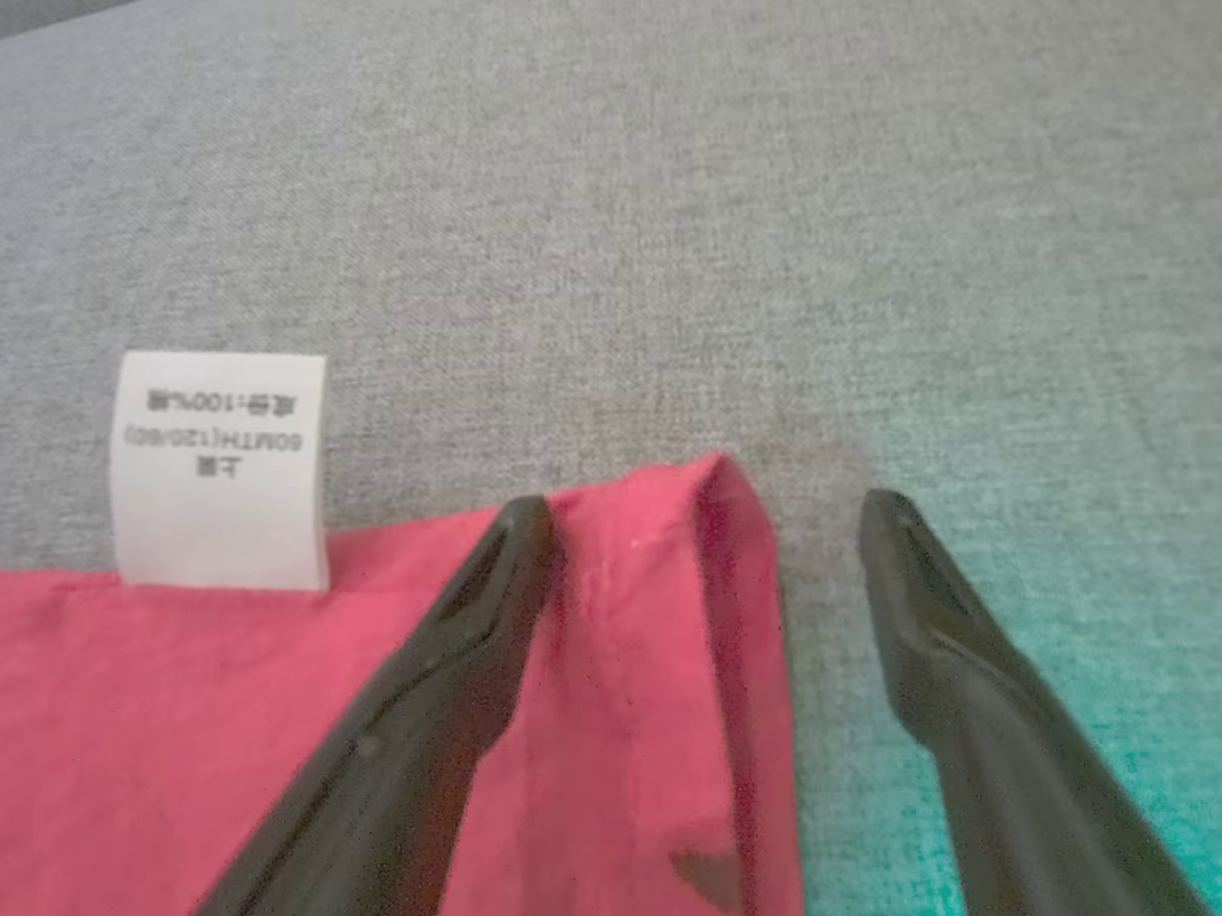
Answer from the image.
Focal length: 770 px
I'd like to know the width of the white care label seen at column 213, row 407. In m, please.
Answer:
0.027
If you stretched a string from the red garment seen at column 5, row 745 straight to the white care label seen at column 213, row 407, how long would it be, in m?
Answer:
0.051
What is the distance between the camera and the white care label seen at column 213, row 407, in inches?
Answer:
3.8
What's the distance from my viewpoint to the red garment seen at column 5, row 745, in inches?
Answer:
3.7
